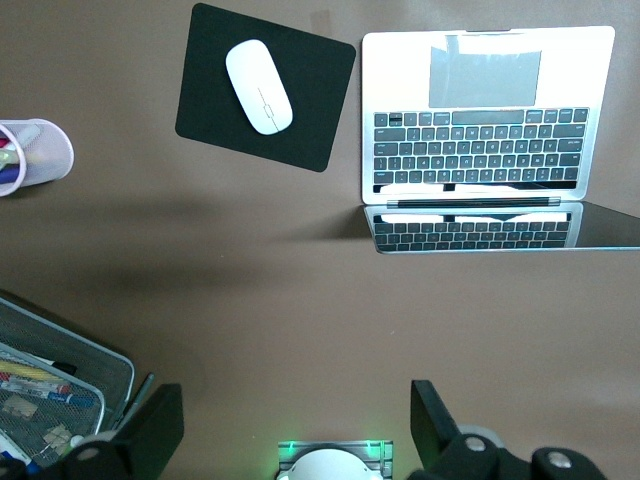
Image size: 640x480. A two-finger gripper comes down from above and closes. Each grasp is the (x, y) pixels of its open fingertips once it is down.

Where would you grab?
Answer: [[233, 101], [288, 76]]

